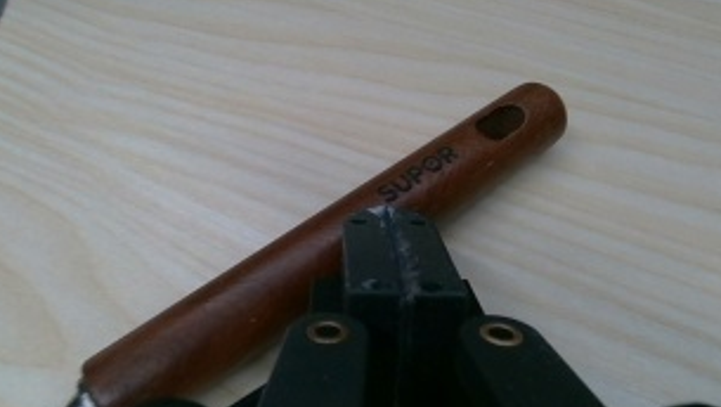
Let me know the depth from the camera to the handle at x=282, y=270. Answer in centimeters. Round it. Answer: 9 centimeters.
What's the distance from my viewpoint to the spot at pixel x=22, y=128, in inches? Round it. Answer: 6 inches.
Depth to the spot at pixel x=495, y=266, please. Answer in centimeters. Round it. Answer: 12 centimeters.
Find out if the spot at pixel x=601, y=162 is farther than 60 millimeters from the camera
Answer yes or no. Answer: Yes.
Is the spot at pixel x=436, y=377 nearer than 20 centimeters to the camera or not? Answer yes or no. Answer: Yes.
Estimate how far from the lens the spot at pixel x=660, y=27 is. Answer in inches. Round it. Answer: 7 inches.
